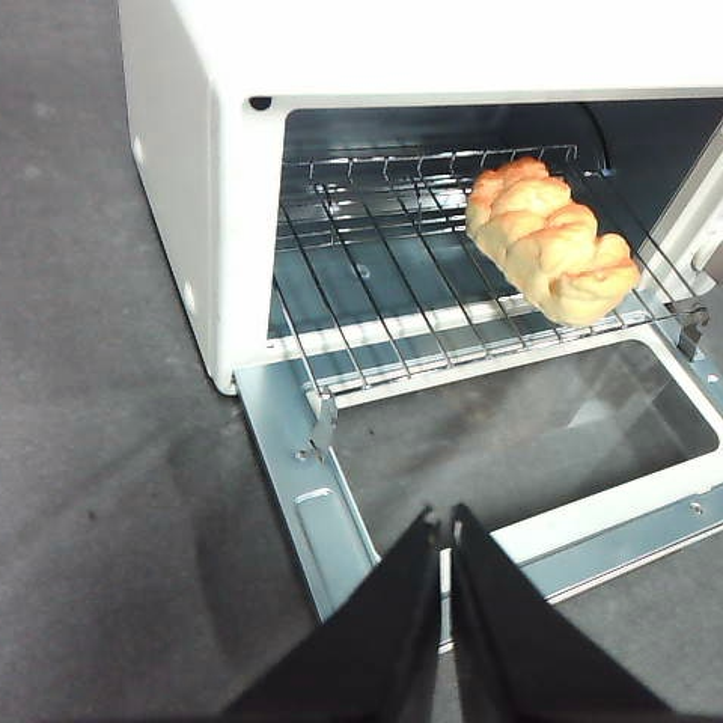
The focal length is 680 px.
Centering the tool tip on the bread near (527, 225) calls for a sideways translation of 43 mm right.
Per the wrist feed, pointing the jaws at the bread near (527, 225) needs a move up.
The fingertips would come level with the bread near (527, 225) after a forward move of 253 mm.
